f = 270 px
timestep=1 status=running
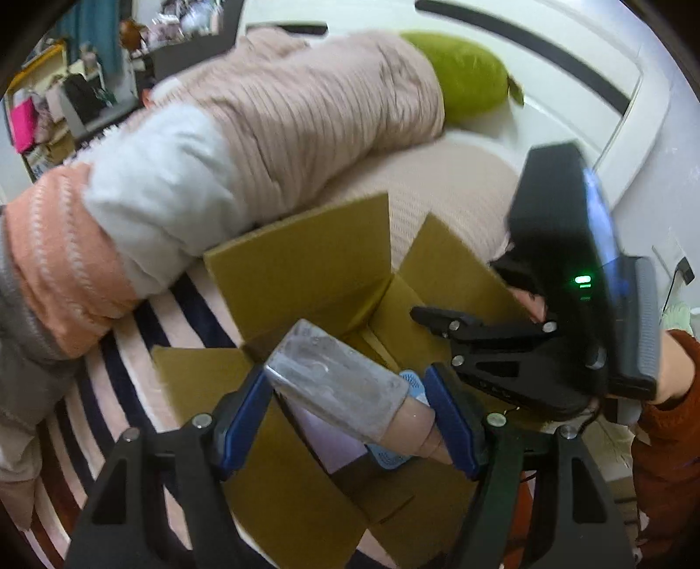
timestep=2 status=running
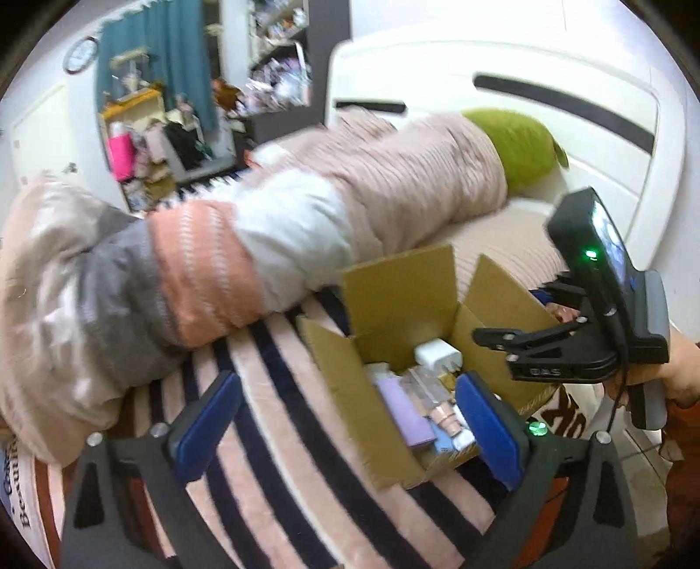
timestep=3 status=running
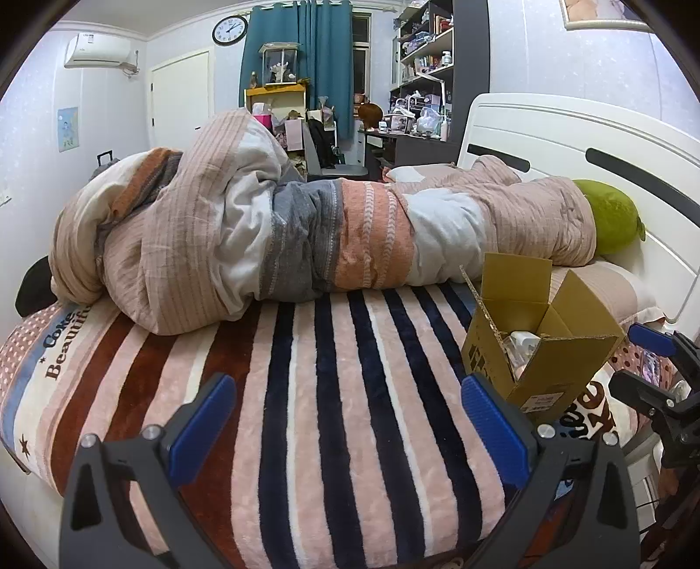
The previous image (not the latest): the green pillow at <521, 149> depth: 42.7 cm
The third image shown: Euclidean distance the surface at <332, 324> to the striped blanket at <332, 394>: 14.7 cm
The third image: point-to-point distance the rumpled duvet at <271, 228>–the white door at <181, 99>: 333.4 cm
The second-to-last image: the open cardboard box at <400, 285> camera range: 26.6 cm
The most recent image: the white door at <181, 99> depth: 203.4 cm
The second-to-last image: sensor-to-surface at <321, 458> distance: 27.0 cm
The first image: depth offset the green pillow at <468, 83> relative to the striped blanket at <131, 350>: 8.5 cm
